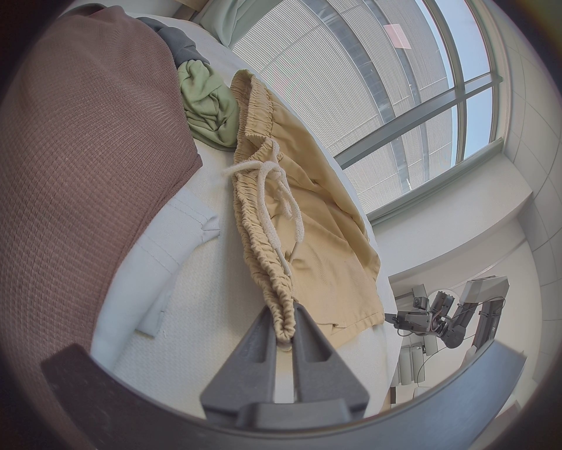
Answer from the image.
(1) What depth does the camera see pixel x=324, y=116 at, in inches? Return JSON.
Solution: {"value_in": 40.7}
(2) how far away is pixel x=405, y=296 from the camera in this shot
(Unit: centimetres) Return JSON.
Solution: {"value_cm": 167.9}
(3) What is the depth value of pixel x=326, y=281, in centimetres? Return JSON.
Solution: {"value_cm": 17.9}
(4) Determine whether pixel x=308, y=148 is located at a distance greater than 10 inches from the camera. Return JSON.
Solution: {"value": false}
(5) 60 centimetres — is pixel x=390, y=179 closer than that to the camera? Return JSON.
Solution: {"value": false}
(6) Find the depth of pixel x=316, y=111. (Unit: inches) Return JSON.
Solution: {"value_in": 39.5}
